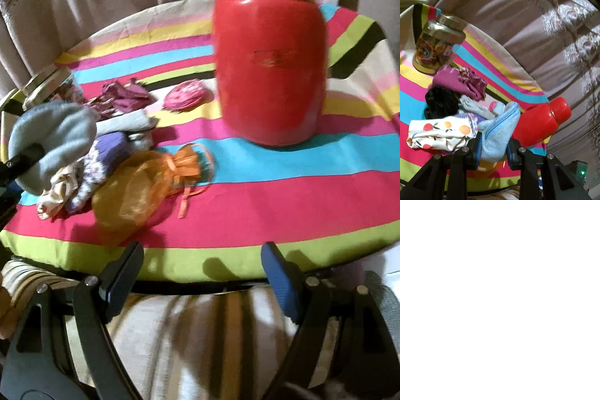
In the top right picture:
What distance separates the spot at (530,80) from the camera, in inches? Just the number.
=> 26.3
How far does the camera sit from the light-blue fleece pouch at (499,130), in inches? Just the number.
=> 3.5
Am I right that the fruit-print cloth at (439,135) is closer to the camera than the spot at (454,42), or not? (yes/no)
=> yes
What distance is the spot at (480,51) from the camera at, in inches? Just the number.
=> 18.7
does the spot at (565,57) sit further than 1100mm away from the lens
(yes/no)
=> no
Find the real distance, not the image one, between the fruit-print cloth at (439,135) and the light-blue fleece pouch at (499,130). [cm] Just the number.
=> 9.5
